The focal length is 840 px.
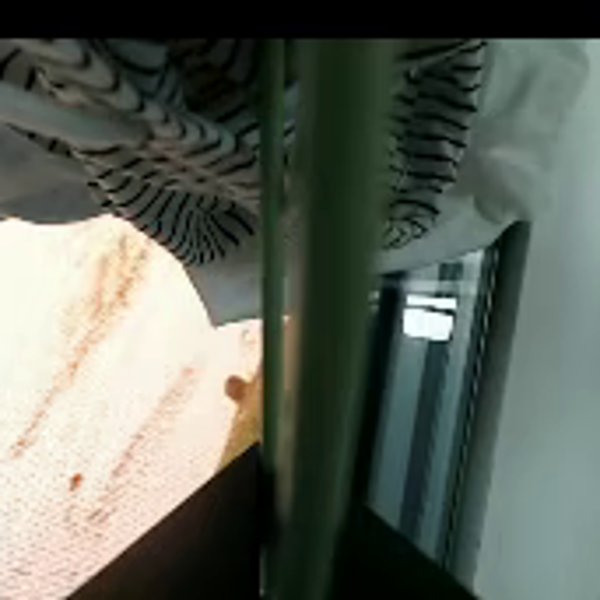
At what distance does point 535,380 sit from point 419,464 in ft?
0.175

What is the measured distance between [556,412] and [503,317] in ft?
0.137

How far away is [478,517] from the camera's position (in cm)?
30.8

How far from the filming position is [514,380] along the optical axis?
0.310 m

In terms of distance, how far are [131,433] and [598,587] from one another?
7.47 inches

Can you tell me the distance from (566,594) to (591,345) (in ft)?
0.314

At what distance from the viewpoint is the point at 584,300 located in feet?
1.048

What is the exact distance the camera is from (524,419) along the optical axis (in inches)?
12.28

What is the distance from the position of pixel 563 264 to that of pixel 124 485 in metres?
0.176

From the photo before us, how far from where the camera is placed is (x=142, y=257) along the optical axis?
27.5 cm

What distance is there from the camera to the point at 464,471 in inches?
12.06

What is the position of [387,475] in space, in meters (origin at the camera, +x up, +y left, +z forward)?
(-0.062, -0.031, 0.299)

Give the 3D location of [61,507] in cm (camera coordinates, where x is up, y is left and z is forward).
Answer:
(-6.8, 7.8, 27.0)

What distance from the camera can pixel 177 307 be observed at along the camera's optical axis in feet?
0.915

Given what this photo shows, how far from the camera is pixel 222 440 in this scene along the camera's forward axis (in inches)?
11.20

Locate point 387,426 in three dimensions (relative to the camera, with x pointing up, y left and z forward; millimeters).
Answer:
(-45, -31, 299)

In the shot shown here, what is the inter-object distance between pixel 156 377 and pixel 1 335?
5.1 cm

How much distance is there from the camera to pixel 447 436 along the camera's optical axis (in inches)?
12.00
